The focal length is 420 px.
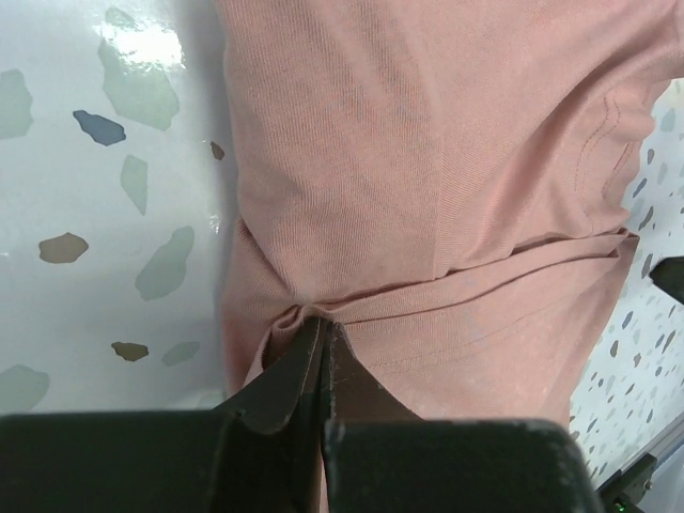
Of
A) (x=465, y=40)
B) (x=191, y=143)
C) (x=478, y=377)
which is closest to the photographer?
(x=191, y=143)

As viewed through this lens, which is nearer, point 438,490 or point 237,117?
point 438,490

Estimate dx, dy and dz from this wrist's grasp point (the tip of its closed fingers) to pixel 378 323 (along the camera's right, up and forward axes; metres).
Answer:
(0.019, 0.001, 0.008)

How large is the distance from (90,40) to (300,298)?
8.4 centimetres

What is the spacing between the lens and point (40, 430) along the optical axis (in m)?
0.033

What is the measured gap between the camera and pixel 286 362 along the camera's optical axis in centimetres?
10.2

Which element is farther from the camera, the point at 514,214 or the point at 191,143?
the point at 514,214

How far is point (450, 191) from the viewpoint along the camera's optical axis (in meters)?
0.139

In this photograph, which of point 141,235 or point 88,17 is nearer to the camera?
point 88,17

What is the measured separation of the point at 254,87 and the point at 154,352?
3.28 inches

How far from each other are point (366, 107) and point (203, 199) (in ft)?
0.173

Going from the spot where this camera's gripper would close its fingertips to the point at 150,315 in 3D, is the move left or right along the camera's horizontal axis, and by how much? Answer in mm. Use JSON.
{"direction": "left", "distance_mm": 50}

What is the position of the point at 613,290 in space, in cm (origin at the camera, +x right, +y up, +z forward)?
(15.8, -1.8, 24.6)

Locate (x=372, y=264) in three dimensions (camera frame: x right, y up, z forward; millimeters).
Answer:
(8, -1, 134)

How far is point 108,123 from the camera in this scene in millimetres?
101

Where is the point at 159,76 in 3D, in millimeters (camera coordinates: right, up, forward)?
(-48, 46, 104)

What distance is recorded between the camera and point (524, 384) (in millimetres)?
225

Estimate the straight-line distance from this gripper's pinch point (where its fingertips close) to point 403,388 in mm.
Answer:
53

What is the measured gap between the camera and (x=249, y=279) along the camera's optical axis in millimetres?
124

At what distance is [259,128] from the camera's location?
0.335 ft

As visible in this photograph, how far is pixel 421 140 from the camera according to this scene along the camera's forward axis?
121mm

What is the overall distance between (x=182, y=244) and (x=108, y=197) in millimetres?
23

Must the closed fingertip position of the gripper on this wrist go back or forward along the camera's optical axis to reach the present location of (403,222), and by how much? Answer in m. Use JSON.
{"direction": "back", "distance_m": 0.018}

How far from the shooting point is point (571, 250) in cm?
21.3

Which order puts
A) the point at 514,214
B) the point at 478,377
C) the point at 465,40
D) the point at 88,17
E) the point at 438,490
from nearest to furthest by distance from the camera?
the point at 438,490 → the point at 88,17 → the point at 465,40 → the point at 514,214 → the point at 478,377

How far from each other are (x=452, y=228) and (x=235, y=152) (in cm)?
7.8

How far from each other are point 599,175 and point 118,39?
0.212m
